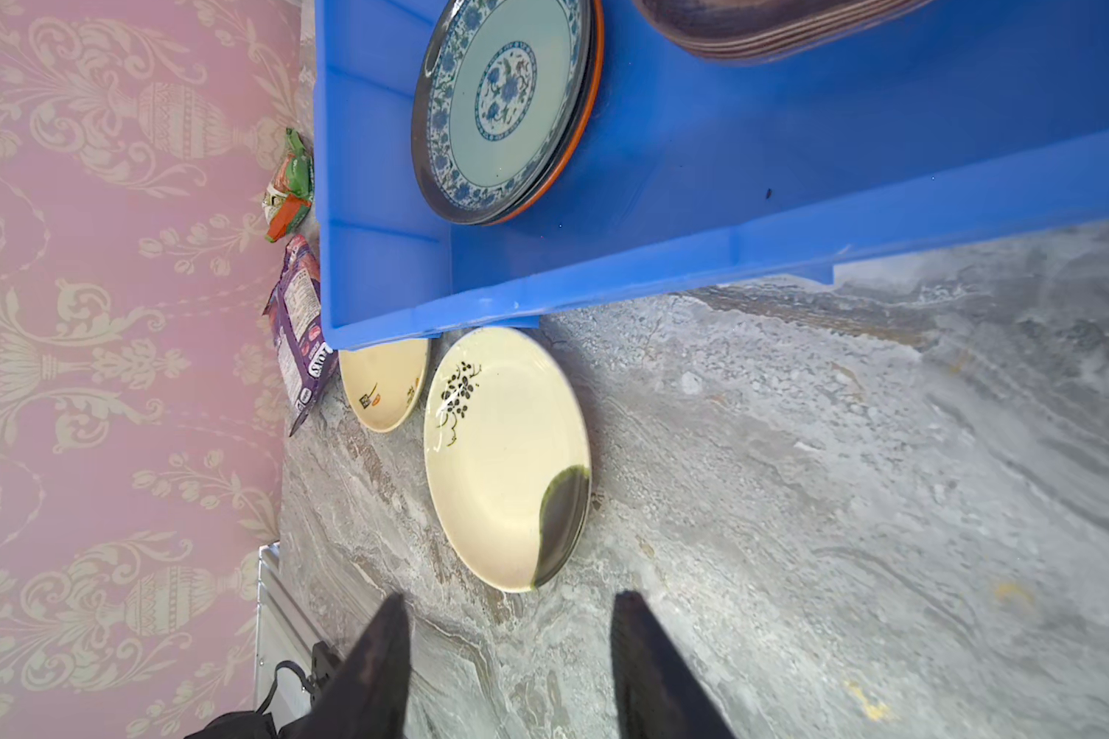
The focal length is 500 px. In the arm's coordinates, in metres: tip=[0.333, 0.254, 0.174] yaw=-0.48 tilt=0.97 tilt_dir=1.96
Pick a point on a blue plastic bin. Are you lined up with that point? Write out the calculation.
Blue plastic bin: at (1017, 110)
Going straight down, the gripper lands at: (795, 494)
Gap right in the image ≈ 0.072 m
Gap up in the image ≈ 0.120 m
Image right, in the arm's axes = (cos(yaw), sin(yaw)) = (cos(-0.48), sin(-0.48)) = (0.887, -0.462)
Image up, in the arm's axes = (-sin(yaw), cos(yaw)) = (0.462, 0.887)
Move = gap right · image right + gap up · image up = 0.072 · (0.887, -0.462) + 0.120 · (0.462, 0.887) = (0.119, 0.073) m
Target = tip + move = (0.333, 0.254) + (0.119, 0.073) = (0.452, 0.327) m
Distance to move = √(0.119² + 0.073²) = 0.140 m
Lined up (within 0.02 m)? 0.140 ≥ 0.02, so no
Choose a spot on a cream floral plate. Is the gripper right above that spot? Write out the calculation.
Cream floral plate: at (506, 435)
Going straight down, the gripper lands at: (795, 494)
Gap right in the image ≈ -0.171 m
Gap up in the image ≈ 0.012 m
Image right, in the arm's axes = (cos(yaw), sin(yaw)) = (cos(-0.48), sin(-0.48)) = (0.887, -0.462)
Image up, in the arm's axes = (-sin(yaw), cos(yaw)) = (0.462, 0.887)
Move = gap right · image right + gap up · image up = -0.171 · (0.887, -0.462) + 0.012 · (0.462, 0.887) = (-0.146, 0.090) m
Target = tip + move = (0.333, 0.254) + (-0.146, 0.090) = (0.187, 0.344) m
Distance to move = √((-0.146)² + 0.090²) = 0.172 m
Lined up (within 0.02 m)? 0.172 ≥ 0.02, so no
